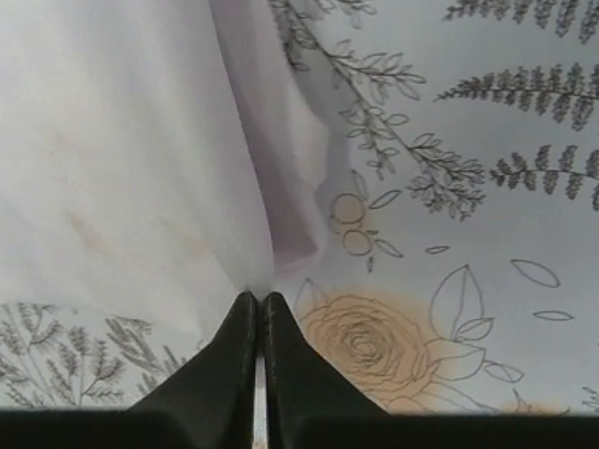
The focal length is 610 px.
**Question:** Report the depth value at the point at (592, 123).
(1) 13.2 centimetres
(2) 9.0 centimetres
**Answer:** 1

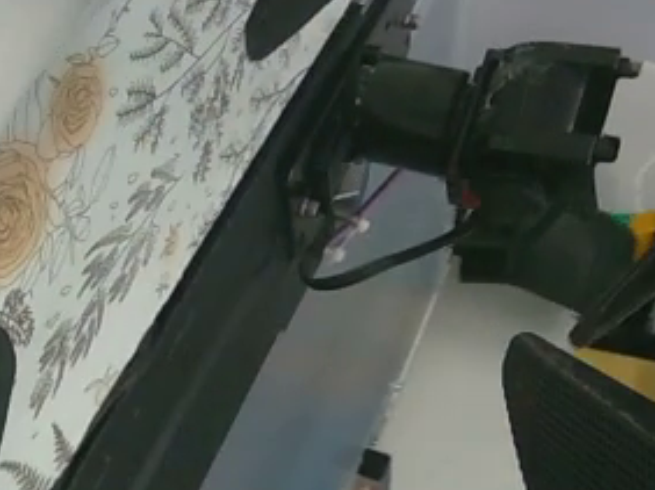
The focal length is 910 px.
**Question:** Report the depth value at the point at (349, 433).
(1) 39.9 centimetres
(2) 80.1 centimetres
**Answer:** 2

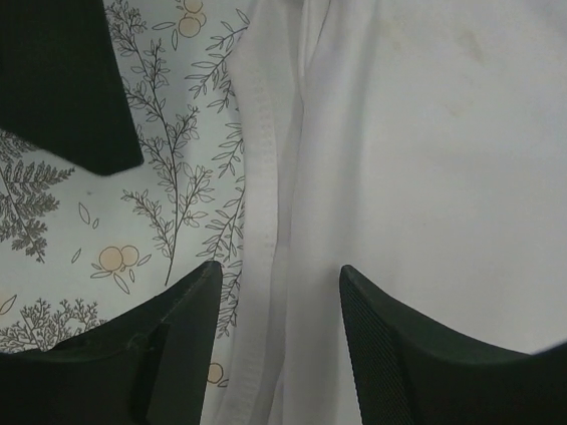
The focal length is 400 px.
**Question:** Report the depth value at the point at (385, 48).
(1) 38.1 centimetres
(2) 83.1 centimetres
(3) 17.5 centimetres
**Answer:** 3

